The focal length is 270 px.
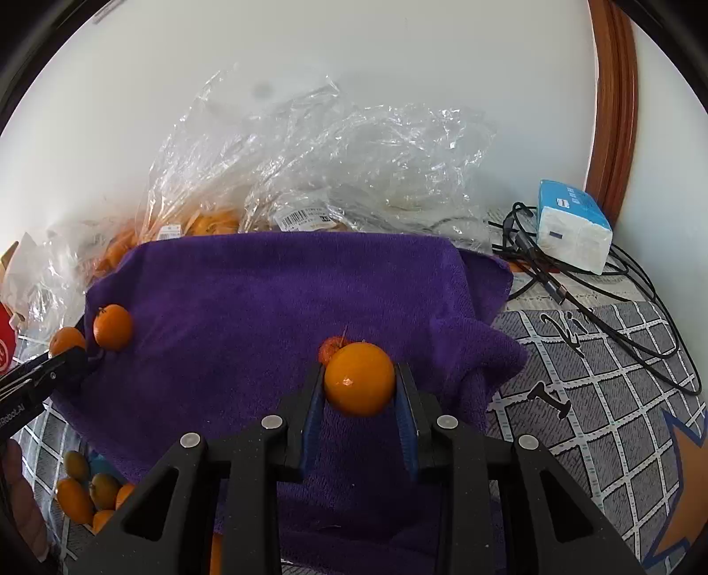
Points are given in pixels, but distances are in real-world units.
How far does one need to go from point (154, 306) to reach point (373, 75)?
351mm

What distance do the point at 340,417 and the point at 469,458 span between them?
8.7 cm

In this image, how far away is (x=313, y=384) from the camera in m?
0.098

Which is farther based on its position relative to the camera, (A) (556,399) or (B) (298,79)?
(B) (298,79)

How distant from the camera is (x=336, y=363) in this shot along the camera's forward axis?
107 mm

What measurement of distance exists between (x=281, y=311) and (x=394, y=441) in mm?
121

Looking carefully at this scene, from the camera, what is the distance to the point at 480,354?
114 millimetres

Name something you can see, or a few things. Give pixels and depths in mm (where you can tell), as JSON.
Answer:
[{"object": "tissue pack", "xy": [573, 226], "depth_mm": 205}, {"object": "tiny red fruit", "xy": [330, 350]}, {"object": "resting tangerine", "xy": [113, 326]}, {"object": "checked tablecloth", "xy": [598, 398]}, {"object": "smaller smooth orange fruit", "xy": [359, 385], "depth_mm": 101}]

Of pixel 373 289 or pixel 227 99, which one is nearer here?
pixel 373 289

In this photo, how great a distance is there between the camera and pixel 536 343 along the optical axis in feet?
0.510

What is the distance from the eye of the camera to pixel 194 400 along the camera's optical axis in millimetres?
141

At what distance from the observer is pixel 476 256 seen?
0.197 m

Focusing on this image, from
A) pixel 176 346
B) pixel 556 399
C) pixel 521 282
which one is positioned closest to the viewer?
pixel 556 399

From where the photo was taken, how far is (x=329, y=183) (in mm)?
260

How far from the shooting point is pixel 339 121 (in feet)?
0.812

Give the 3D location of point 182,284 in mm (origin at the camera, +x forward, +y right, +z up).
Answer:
(228, -173, 17)

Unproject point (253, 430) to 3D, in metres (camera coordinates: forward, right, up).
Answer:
(0.070, -0.031, -0.038)

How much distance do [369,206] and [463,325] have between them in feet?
0.553
